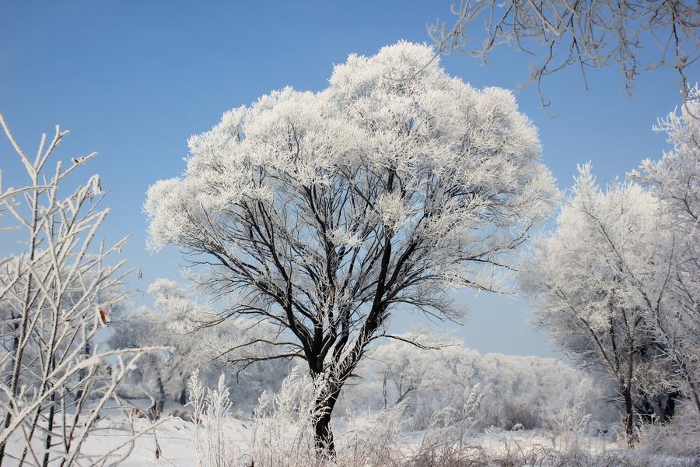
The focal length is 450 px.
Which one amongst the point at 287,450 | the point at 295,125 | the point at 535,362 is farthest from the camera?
the point at 535,362

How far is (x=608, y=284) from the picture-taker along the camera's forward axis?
13602mm

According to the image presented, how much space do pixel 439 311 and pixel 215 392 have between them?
26.9 feet

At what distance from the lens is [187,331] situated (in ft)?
32.5

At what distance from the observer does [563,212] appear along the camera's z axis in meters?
16.8

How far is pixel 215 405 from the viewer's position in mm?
3008

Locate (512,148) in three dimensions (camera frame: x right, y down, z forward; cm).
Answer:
(362, -189, 993)

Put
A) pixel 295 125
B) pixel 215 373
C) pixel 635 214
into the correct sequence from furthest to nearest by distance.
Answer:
pixel 215 373
pixel 635 214
pixel 295 125

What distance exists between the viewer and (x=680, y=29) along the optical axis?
276cm

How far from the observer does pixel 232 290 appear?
10.6 metres

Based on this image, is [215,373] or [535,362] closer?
[215,373]

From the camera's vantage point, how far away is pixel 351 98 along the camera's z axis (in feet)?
35.9

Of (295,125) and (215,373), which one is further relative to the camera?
(215,373)

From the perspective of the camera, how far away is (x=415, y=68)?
9984 millimetres

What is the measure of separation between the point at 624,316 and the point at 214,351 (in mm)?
11653

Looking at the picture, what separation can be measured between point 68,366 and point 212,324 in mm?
8750

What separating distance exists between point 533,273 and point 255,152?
10.5 meters

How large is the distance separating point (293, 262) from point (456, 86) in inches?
230

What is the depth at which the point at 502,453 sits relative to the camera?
504cm

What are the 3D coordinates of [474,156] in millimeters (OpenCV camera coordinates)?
(2730, -1693, 9766)

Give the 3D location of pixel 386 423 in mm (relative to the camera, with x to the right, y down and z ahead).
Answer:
(325, 1707, 4008)

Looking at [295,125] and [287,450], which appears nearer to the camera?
[287,450]

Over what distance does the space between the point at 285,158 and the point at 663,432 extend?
8.55 meters
